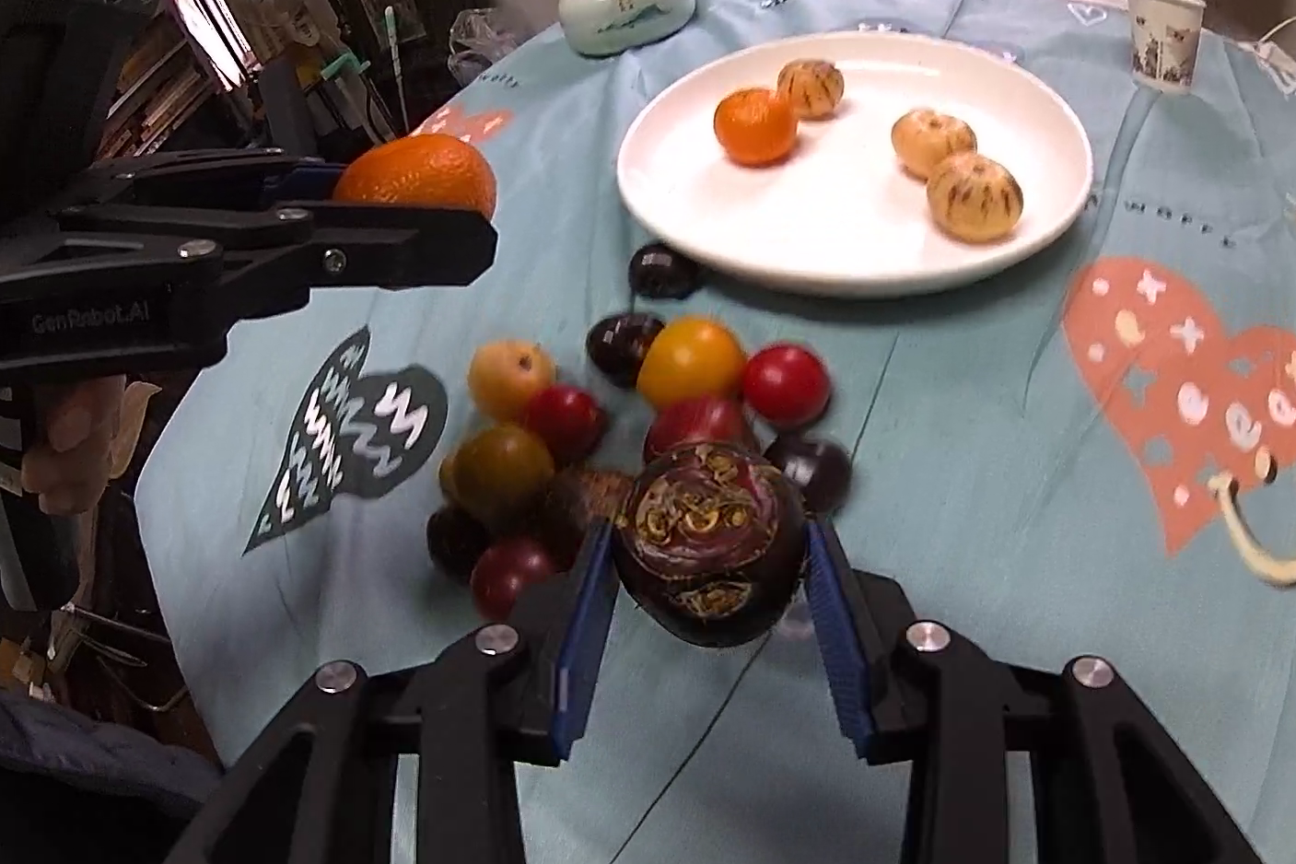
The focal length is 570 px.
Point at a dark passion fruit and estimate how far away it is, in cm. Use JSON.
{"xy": [709, 528], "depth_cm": 10.8}
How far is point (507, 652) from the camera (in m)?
0.072
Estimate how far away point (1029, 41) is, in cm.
35.3
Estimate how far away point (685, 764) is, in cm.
15.2
